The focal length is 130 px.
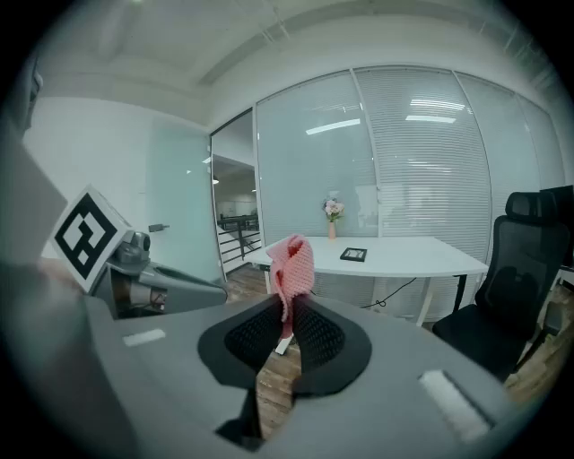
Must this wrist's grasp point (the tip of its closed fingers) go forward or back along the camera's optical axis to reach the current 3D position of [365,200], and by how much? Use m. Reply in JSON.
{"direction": "forward", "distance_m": 0.852}

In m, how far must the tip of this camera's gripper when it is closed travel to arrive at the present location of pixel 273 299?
0.014

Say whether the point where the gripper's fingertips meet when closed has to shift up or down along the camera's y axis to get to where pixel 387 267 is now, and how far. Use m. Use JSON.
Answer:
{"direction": "down", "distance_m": 0.113}

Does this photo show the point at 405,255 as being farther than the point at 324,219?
No

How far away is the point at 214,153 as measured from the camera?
182.3 cm

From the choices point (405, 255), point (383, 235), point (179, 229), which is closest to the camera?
point (405, 255)

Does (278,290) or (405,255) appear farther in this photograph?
(405,255)

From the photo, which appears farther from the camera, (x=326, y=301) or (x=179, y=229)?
(x=179, y=229)

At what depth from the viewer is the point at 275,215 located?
1348mm

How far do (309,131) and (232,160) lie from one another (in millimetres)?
1189

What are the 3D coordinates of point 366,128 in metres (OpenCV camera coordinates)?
(0.621, -0.781, 0.848)

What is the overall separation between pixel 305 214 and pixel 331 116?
2.977 ft

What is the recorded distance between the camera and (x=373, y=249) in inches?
27.20

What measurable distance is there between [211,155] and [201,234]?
1.220m

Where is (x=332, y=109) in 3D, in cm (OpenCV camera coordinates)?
(38.6, -102.7, 93.6)

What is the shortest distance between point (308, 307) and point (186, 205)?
1983 mm

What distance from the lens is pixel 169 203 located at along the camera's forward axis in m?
1.318

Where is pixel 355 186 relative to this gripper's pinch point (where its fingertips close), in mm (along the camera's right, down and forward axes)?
(536, -366, 871)

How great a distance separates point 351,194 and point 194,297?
1.122 metres

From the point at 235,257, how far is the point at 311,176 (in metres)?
1.881

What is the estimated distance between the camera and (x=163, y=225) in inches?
49.59

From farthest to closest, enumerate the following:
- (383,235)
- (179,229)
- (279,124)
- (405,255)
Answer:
(179,229) > (279,124) > (383,235) > (405,255)

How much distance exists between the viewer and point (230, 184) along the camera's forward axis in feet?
6.500

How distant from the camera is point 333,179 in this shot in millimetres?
1051

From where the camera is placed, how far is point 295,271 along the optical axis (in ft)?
0.334

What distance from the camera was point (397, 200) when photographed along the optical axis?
83.3cm

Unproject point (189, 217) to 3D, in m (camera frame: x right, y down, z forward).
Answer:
(-1.296, -0.123, 1.550)
